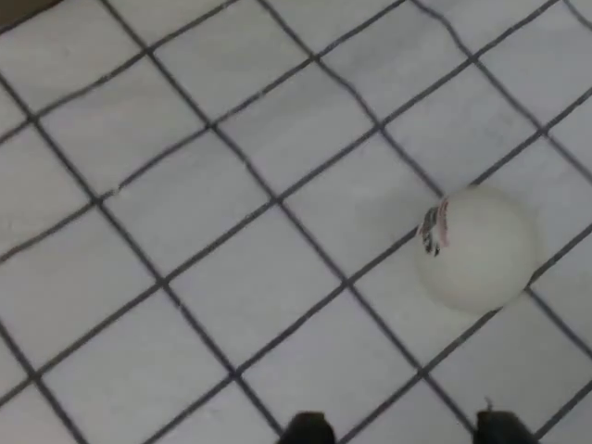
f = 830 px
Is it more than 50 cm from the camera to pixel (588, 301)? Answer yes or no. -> No
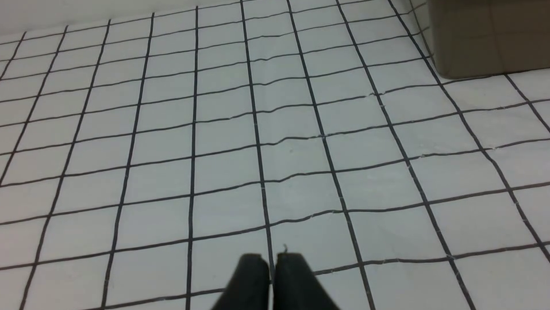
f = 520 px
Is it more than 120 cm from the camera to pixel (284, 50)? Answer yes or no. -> No
